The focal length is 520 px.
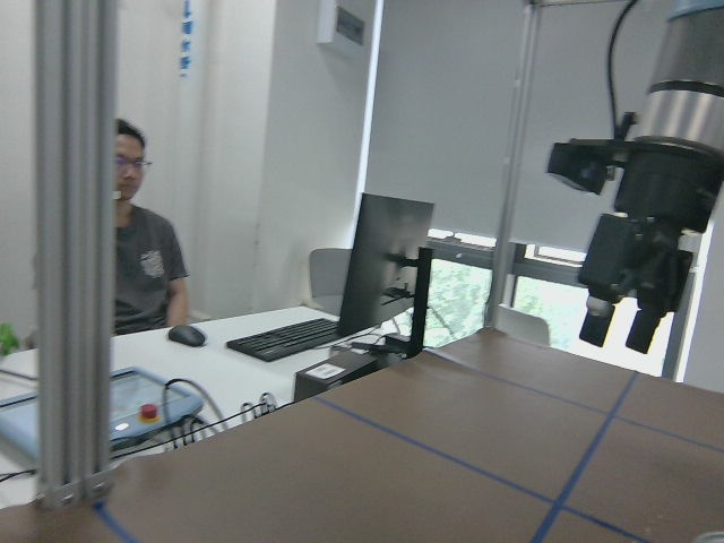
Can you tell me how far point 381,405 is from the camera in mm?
731

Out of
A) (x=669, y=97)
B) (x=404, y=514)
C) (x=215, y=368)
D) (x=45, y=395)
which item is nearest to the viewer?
(x=669, y=97)

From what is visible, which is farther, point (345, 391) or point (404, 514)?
point (345, 391)

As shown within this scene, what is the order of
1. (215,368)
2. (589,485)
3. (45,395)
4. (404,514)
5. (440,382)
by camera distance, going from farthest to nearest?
(215,368) → (440,382) → (589,485) → (404,514) → (45,395)

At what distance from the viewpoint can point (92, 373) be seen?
484 millimetres

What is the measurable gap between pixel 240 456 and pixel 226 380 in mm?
531

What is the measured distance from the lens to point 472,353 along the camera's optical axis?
967 mm

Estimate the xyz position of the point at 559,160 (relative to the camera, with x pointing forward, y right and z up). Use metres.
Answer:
(0.423, 0.159, 0.092)

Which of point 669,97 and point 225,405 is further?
point 225,405

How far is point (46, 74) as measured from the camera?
394mm

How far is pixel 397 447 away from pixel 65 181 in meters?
0.449

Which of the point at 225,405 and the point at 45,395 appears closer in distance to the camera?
the point at 45,395

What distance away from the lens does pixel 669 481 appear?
643 mm

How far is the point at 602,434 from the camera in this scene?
736 millimetres

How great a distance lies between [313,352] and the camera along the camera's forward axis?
1.275 meters

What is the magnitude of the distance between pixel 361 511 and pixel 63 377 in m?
0.305

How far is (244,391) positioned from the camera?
104.5 cm

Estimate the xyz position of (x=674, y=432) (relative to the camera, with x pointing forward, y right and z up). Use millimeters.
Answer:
(773, 462, -235)

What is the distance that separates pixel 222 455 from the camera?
571 mm

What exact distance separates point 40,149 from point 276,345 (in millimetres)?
910

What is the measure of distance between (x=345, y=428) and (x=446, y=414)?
0.511 feet

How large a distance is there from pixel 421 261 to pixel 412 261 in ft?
0.218

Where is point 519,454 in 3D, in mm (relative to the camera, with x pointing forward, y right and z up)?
(655, 197, -225)
